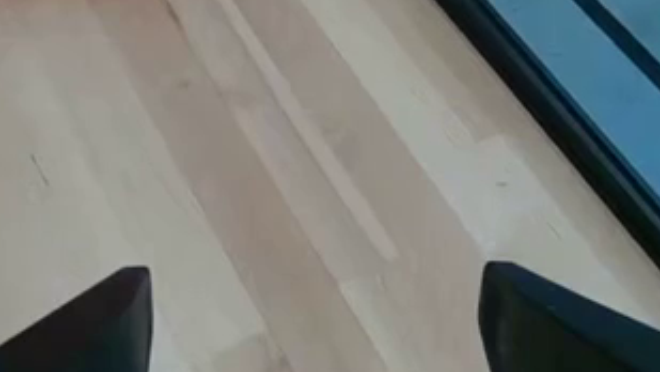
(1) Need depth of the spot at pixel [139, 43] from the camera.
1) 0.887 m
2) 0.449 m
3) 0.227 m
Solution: 2
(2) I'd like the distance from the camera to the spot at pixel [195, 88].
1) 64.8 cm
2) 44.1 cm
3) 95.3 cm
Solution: 2
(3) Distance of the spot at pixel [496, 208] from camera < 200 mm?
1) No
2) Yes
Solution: 1
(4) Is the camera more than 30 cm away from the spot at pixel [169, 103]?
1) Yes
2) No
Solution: 1
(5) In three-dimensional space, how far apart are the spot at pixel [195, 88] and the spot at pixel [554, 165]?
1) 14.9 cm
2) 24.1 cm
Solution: 2
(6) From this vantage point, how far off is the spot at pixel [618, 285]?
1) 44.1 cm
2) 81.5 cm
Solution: 1
